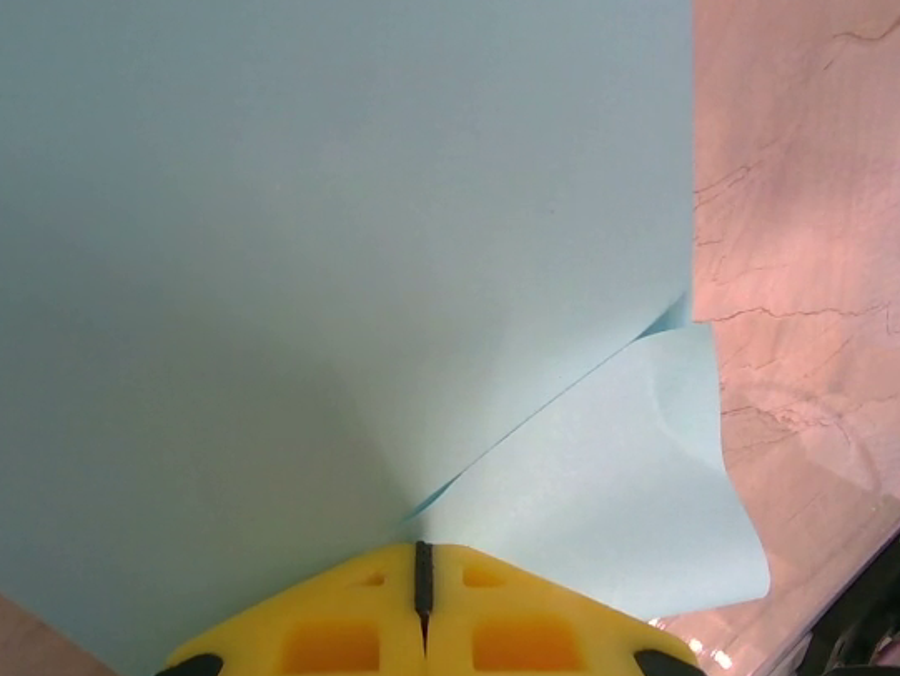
(1) Horizontal and vertical move so the jaws point at the paper at (275, 215)?
A) 14 mm to the left, 56 mm down
B) 14 mm to the left, 56 mm up
Solution: B
